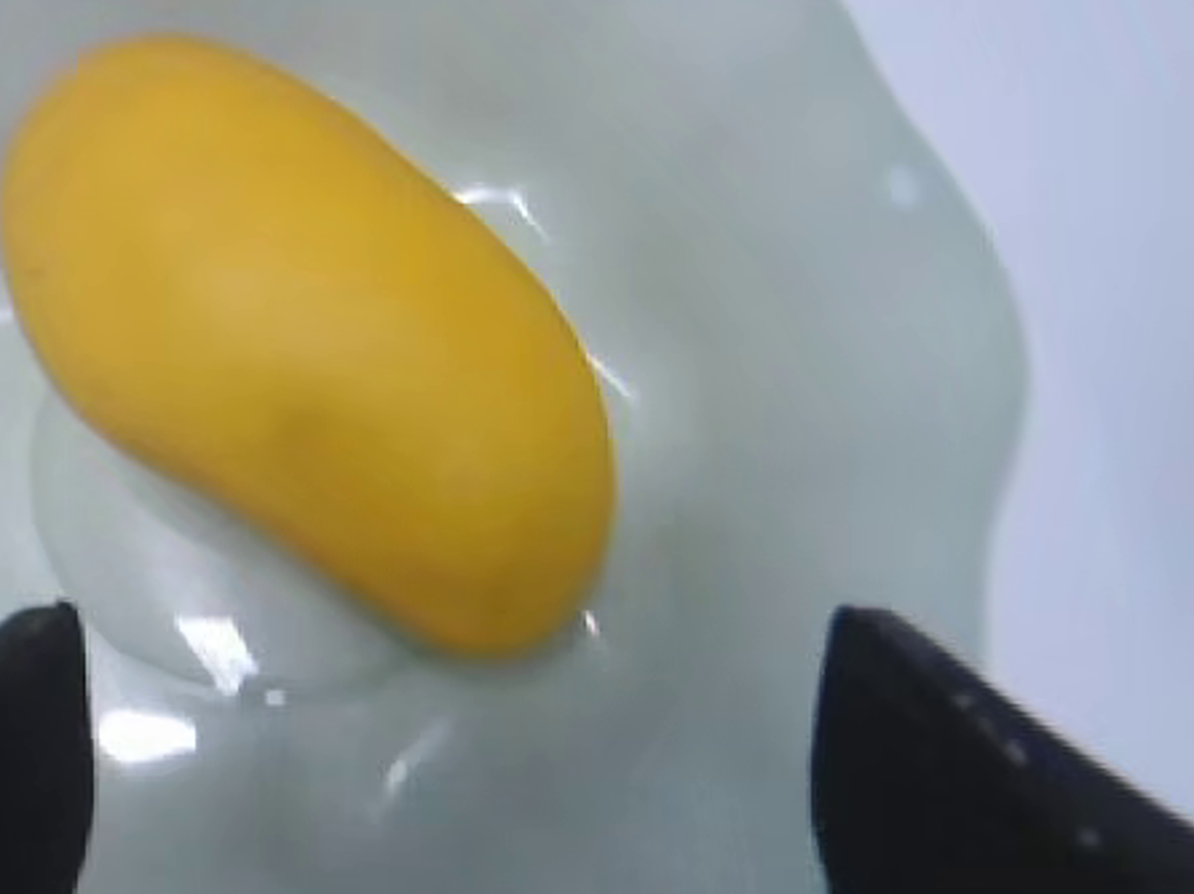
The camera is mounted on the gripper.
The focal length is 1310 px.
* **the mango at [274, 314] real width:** 0.060 m
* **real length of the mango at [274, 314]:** 0.105 m
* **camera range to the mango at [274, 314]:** 0.184 m
